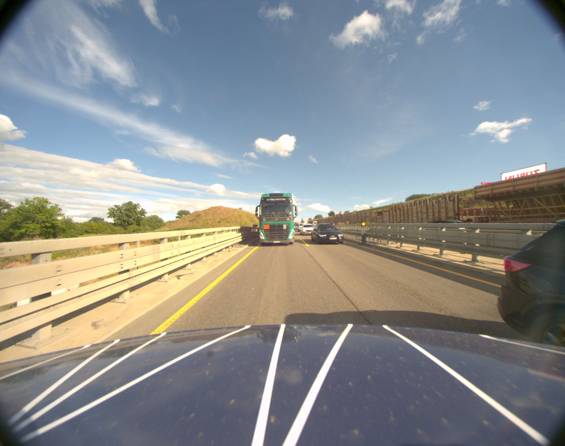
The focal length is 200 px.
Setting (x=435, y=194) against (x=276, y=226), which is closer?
(x=276, y=226)

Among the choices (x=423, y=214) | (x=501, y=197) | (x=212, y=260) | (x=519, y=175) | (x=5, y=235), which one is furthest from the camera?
(x=5, y=235)

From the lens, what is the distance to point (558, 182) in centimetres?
1600

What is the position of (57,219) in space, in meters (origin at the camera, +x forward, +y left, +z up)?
(67.87, 77.36, 1.94)

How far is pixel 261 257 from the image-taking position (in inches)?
388

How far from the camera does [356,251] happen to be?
36.0 ft

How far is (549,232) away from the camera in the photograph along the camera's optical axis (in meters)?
2.11

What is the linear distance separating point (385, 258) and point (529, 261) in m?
7.10

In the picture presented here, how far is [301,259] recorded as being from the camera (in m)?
8.86

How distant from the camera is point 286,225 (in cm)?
1377

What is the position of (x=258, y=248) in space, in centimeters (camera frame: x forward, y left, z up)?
(1321, 169, -157)

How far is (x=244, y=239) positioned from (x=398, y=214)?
3487cm

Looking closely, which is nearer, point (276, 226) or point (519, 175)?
point (276, 226)

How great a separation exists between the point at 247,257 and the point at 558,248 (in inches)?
358

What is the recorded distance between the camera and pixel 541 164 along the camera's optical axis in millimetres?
17098

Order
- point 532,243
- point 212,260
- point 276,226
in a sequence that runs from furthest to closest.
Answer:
point 276,226 → point 212,260 → point 532,243

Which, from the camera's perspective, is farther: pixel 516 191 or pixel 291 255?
pixel 516 191

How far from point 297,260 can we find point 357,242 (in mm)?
7855

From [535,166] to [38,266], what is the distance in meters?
30.1

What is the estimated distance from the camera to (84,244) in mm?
41481

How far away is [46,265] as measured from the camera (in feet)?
8.53

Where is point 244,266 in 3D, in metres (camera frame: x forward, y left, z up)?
(7.94, 1.55, -1.63)

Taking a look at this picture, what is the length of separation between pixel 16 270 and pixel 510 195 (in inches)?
1224
